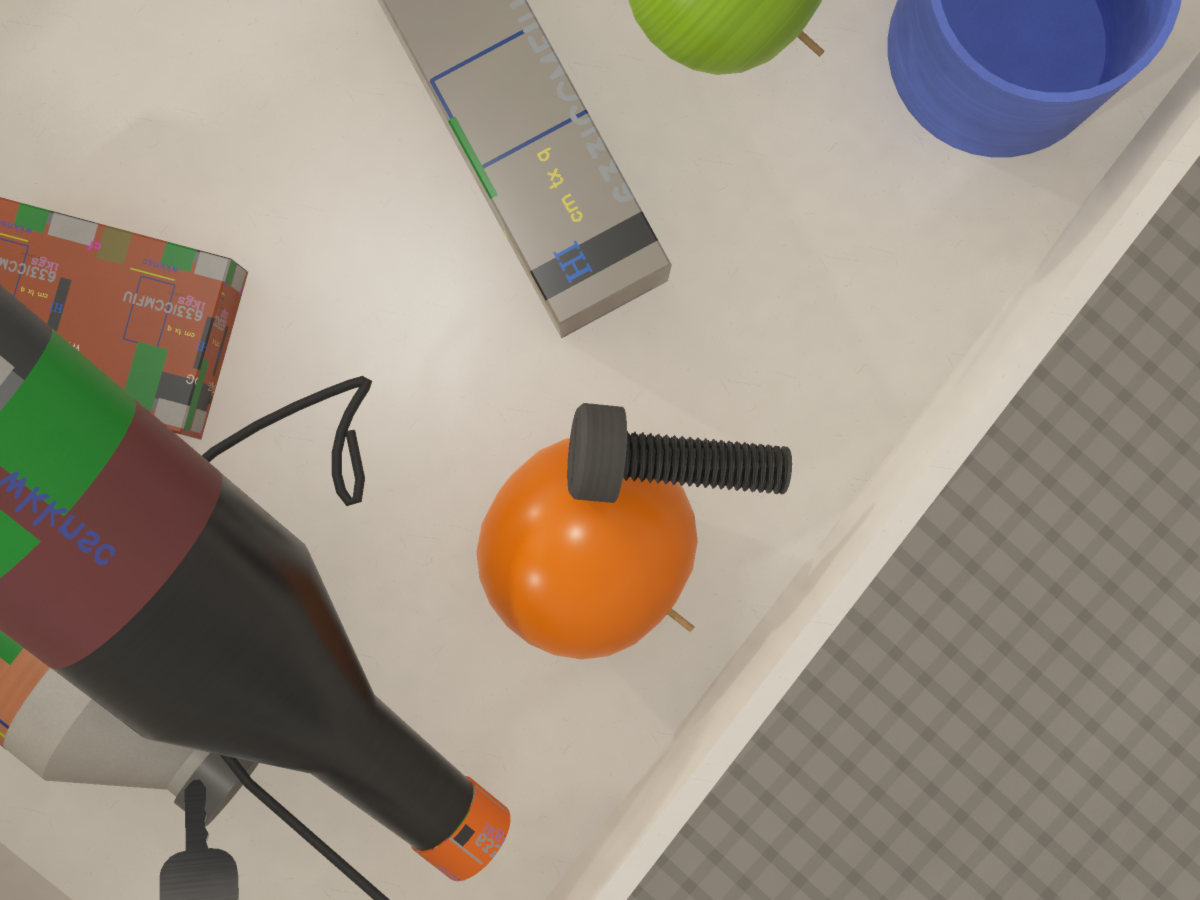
How far back from the lens is the surface at (988, 453), in inches?
24.9 inches
What is the distance between the surface at (988, 453) and the bottle at (195, 603), measured point to point, in inches?
11.5 inches
What is the depth value of the bottle at (195, 603), in inches?
19.6 inches
The bolt at (663, 459) or the surface at (294, 217): which one is farther away from the camera?
the surface at (294, 217)
